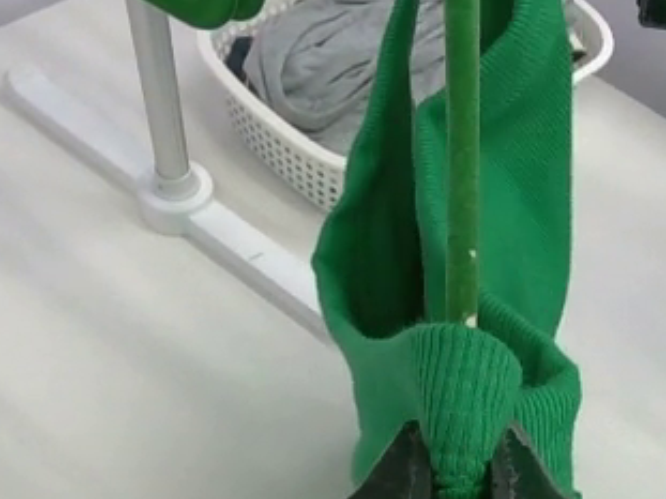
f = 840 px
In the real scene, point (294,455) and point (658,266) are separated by 36.1 centimetres, point to point.
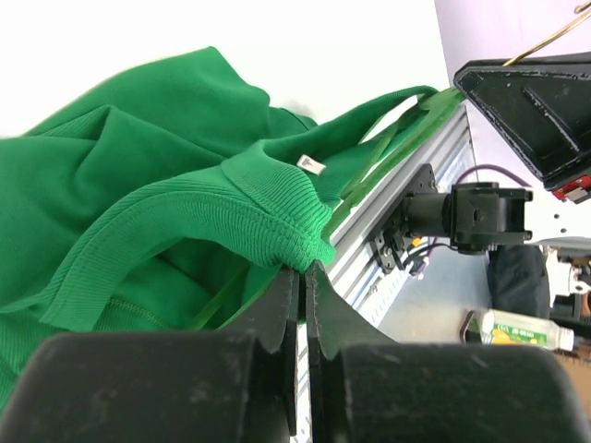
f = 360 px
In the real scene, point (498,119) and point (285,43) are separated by 20.9 centimetres, point to point.
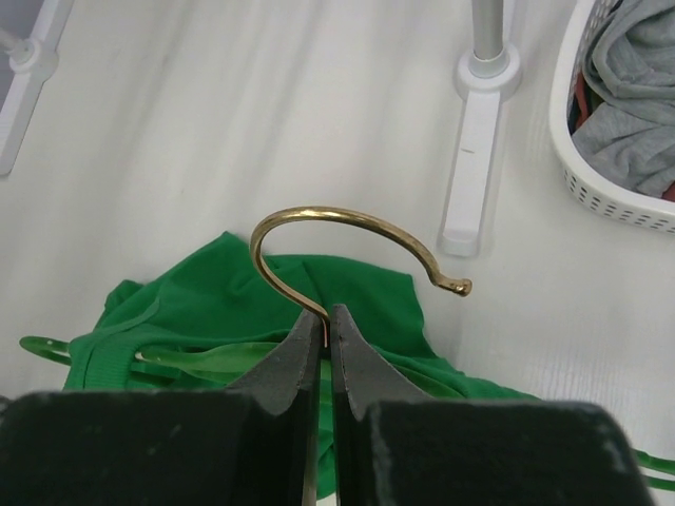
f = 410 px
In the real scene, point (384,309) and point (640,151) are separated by 22.3 centimetres, point to point.
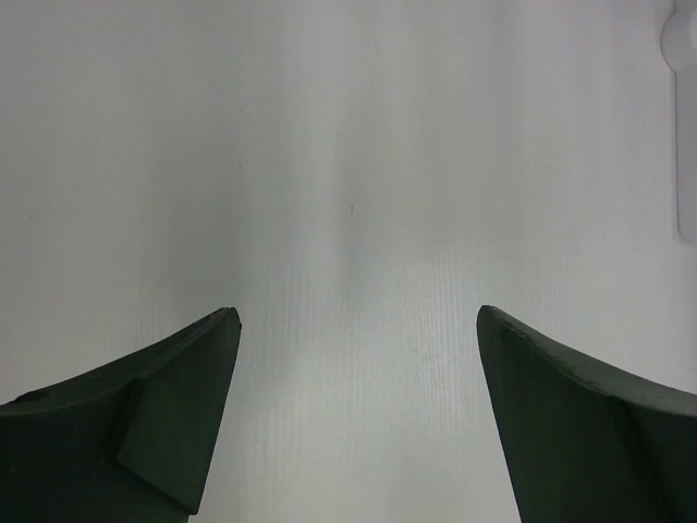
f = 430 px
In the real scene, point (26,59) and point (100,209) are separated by 10.7 centimetres, point to point.
